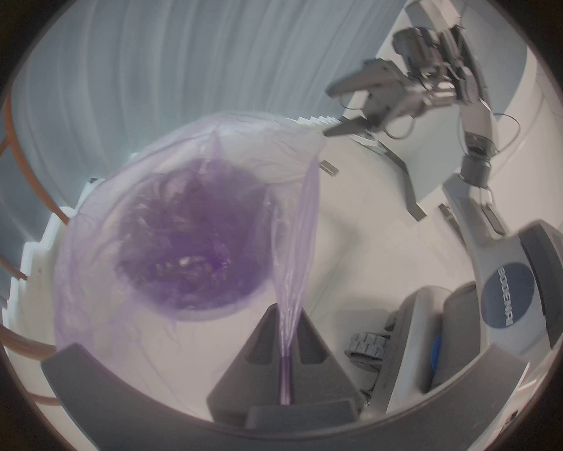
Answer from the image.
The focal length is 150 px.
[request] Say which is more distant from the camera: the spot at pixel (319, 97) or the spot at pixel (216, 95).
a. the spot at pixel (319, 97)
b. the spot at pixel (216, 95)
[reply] a.
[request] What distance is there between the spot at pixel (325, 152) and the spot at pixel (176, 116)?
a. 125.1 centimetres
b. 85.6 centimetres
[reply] b.
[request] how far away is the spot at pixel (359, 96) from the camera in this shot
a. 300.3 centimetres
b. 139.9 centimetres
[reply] b.
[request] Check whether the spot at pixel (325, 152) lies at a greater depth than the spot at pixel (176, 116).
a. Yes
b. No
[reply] a.
